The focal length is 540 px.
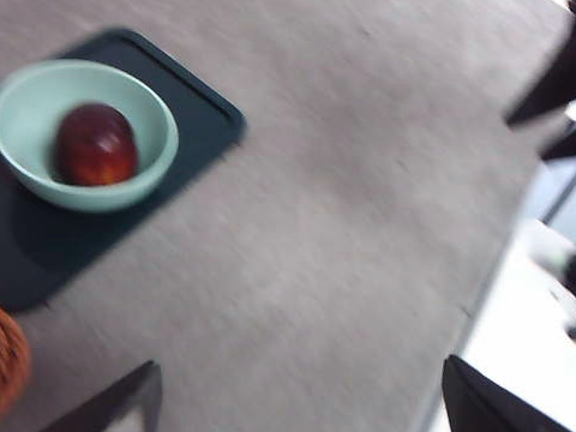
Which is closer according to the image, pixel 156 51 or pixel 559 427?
pixel 559 427

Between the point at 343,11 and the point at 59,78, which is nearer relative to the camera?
the point at 59,78

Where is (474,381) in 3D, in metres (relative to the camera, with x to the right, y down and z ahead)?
(0.036, 0.032, 0.104)

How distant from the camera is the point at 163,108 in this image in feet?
1.399

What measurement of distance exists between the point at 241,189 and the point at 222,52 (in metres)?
0.172

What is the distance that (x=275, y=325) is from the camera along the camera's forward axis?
1.341 ft

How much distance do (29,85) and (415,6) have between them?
511 millimetres

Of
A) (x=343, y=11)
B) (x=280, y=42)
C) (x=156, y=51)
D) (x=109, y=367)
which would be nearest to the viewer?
(x=109, y=367)

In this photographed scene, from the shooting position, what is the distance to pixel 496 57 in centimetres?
71.7

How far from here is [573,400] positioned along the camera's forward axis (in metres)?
0.445

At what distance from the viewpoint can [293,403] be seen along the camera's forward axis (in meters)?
0.379

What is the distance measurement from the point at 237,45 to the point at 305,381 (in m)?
0.359

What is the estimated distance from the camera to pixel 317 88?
22.83 inches

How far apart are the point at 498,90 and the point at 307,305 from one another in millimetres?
416

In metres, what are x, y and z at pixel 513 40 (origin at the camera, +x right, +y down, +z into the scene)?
(0.308, -0.241, 0.755)

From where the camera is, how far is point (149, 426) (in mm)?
112

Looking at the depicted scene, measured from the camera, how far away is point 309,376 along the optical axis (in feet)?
1.290

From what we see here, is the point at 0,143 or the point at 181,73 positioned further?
the point at 181,73

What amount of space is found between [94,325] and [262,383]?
122 millimetres

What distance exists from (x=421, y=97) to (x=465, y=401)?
55.9 cm

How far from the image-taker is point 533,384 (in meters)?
0.443

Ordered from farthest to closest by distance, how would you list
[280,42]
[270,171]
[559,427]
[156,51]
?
[280,42] → [156,51] → [270,171] → [559,427]

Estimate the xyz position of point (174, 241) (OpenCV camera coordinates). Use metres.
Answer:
(-0.088, 0.020, 0.427)
